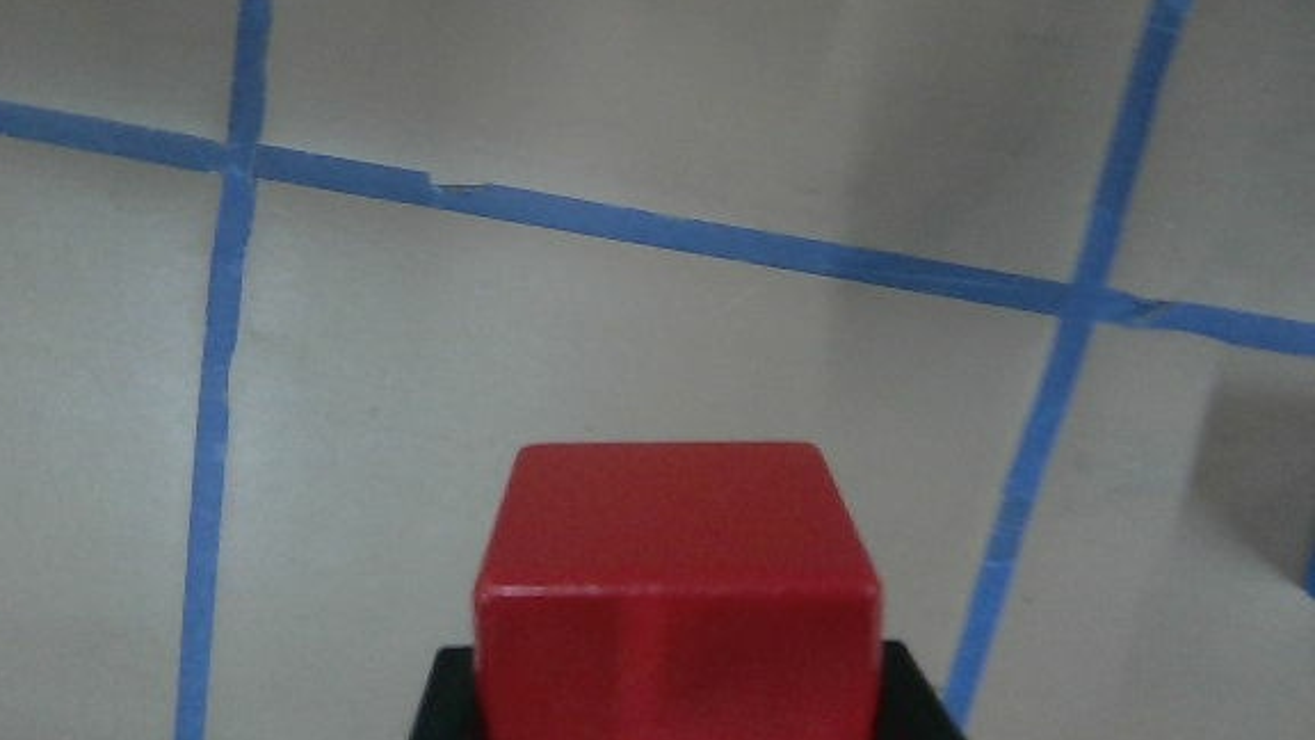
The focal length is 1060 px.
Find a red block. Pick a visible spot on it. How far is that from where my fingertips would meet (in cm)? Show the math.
Where the fingertips would meet: pixel (668, 705), depth ≈ 16.0 cm
Red block: pixel (679, 594), depth ≈ 12.6 cm
Forward = object depth − fingertip depth = 12.6 − 16.0 = -3.4 cm
Right of the fingertips ≈ -0.1 cm
Down from the fingertips ≈ -2.5 cm
Straight-line distance = √(forward² + right² + down²) = √((-3.4)² + (-0.1)² + (-2.5)²) = 4.2 cm
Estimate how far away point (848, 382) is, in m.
0.310
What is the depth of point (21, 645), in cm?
34.7
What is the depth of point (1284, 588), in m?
0.320
